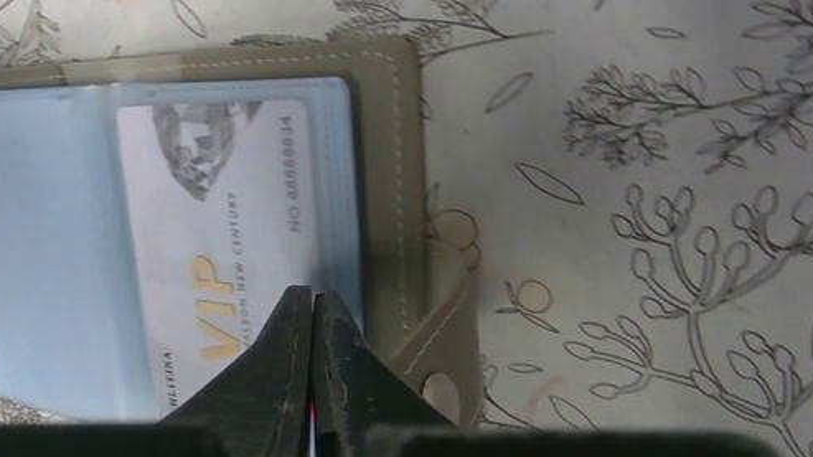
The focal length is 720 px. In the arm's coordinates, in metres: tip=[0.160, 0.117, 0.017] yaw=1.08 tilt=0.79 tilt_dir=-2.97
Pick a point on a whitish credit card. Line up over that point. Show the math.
Whitish credit card: pixel (216, 157)
Where the gripper would land: (354, 281)
Gap right in the picture ≈ -0.028 m
Gap up in the picture ≈ 0.028 m
Picture right, in the arm's axes = (cos(yaw), sin(yaw)) = (cos(1.08), sin(1.08)) = (0.471, 0.882)
Picture up, in the arm's axes = (-sin(yaw), cos(yaw)) = (-0.882, 0.471)
Move = gap right × picture right + gap up × picture up = -0.028 × (0.471, 0.882) + 0.028 × (-0.882, 0.471) = (-0.038, -0.012) m
Goal = tip + move = (0.160, 0.117) + (-0.038, -0.012) = (0.122, 0.105) m
Distance to move = √((-0.038)² + (-0.012)²) = 0.040 m
Lined up to begin with (within 0.02 m)? 0.040 ≥ 0.02, so no
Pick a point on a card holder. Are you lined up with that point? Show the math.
Card holder: pixel (81, 383)
Where the gripper would land: (354, 281)
Gap right in the picture ≈ -0.078 m
Gap up in the picture ≈ -0.041 m
Picture right, in the arm's axes = (cos(yaw), sin(yaw)) = (cos(1.08), sin(1.08)) = (0.471, 0.882)
Picture up, in the arm's axes = (-sin(yaw), cos(yaw)) = (-0.882, 0.471)
Move = gap right × picture right + gap up × picture up = -0.078 × (0.471, 0.882) + (-0.041) × (-0.882, 0.471) = (-0.001, -0.088) m
Goal = tip + move = (0.160, 0.117) + (-0.001, -0.088) = (0.159, 0.029) m
Distance to move = √((-0.001)² + (-0.088)²) = 0.088 m
Lined up (within 0.02 m)? 0.088 ≥ 0.02, so no
